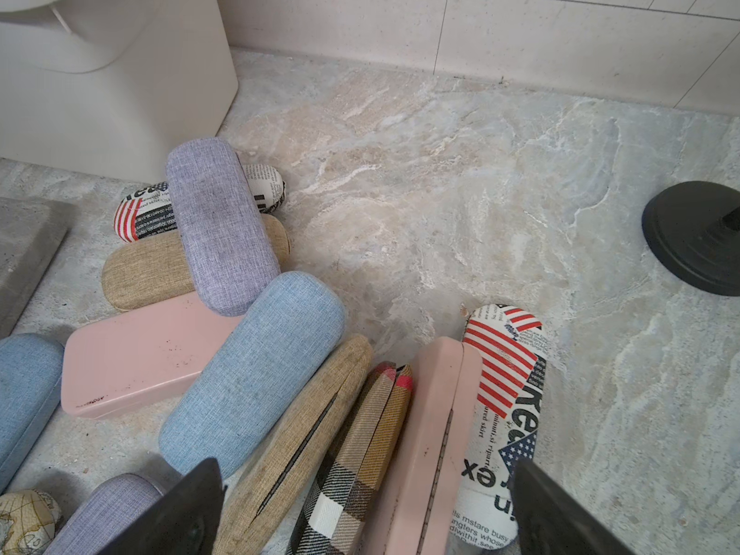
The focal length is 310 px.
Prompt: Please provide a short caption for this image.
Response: Assorted cases on a marbled surface

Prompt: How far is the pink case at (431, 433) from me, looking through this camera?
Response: Approx. 17.6 centimetres.

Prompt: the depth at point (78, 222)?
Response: Approx. 32.5 centimetres.

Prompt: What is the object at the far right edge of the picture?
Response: It is a round black base with a post rising from it.

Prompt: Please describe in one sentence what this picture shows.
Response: The picture shows a collection of elongated cases in various colours and patterns lying on a marbled stone-like surface, with a round black base to the right and dark gripper fingers at the lower edge.

